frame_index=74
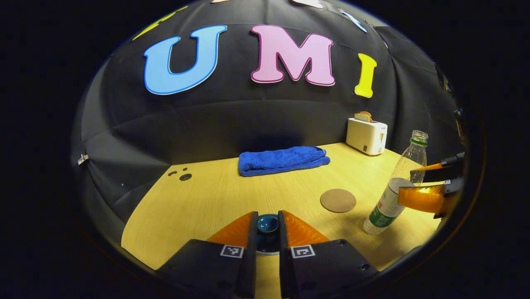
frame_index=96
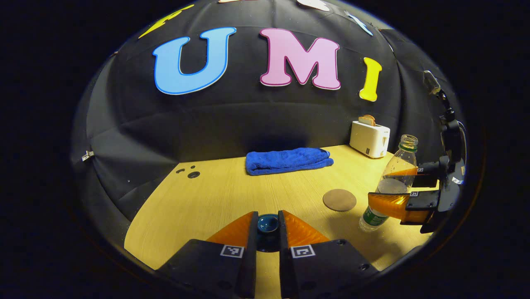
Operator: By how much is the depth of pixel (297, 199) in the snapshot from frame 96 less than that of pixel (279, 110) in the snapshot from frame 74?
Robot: 16.2 cm
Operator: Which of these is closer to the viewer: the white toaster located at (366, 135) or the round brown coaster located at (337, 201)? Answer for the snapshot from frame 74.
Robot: the round brown coaster
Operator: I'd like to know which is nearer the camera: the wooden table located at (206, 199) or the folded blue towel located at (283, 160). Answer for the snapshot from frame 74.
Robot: the wooden table
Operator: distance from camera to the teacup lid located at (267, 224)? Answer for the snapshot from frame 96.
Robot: approx. 11.2 cm
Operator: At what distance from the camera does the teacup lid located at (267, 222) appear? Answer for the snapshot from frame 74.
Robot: approx. 11.7 cm
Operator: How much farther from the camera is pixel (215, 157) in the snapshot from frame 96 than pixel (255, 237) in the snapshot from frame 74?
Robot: 52.3 cm
